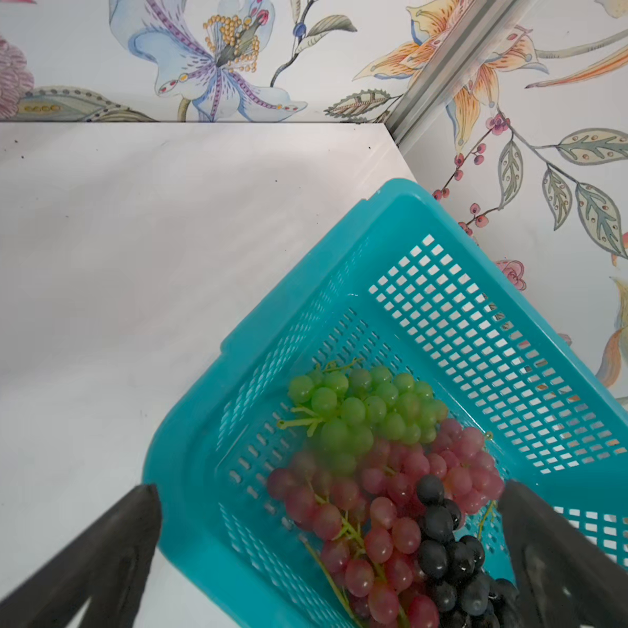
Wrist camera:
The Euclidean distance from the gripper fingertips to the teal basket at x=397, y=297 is 23.8 cm.
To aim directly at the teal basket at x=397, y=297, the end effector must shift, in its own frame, down.
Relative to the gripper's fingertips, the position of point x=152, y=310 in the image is higher.
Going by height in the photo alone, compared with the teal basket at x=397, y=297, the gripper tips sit lower.
